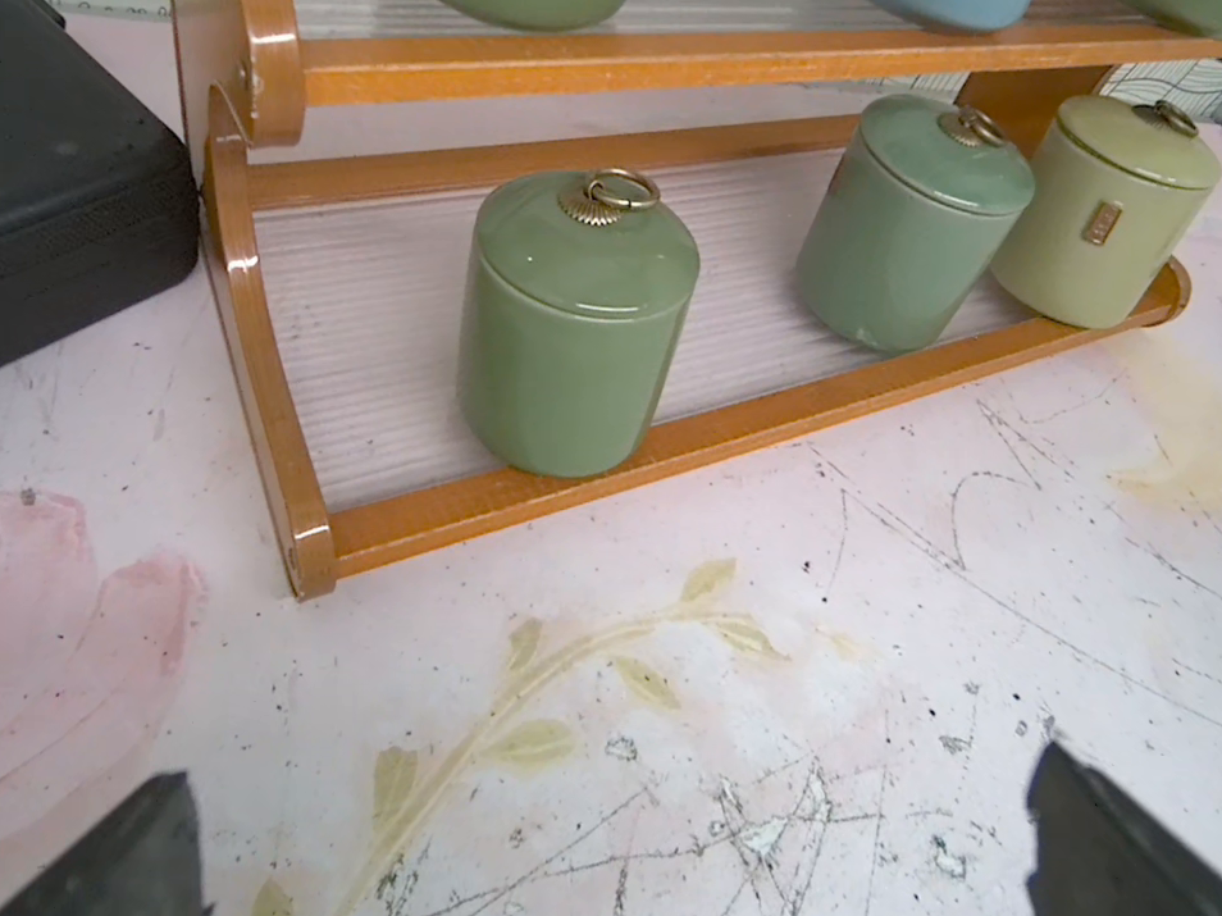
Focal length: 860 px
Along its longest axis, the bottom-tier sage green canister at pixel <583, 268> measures 97 millimetres.
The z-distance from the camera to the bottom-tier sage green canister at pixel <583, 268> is 263 millimetres.
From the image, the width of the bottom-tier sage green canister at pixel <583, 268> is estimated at 69 millimetres.
